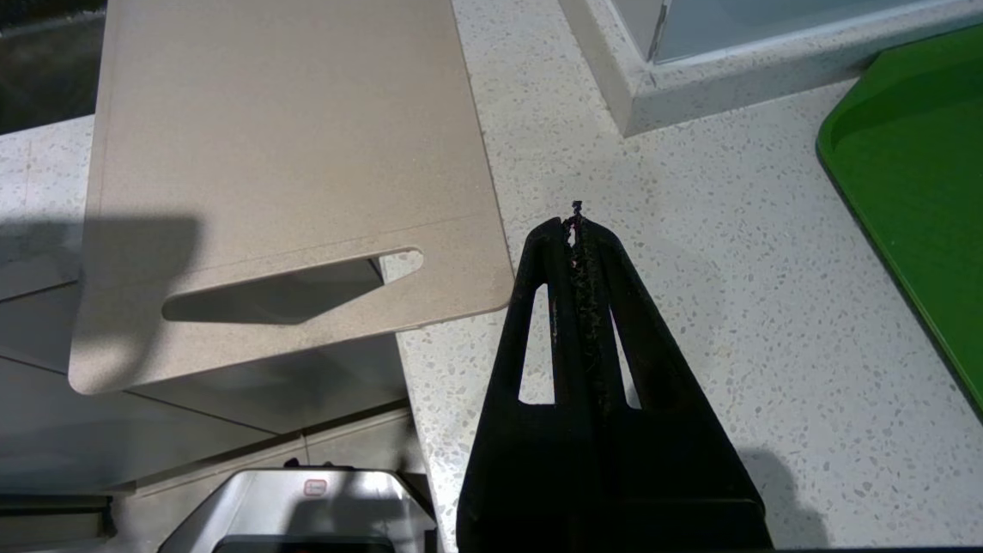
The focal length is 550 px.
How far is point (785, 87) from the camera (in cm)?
35.9
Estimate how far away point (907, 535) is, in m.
0.24
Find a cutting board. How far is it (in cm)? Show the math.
Location: (275, 143)
Opposite edges: (89, 170), (488, 170)
Size in pixels = 488 - 89 = 399 px
Physical size ≈ 25.2 cm
Distance = focal length × physical size / size in pixels = 550 × 25.2 / 399 = 34.7 cm
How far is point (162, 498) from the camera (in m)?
1.09
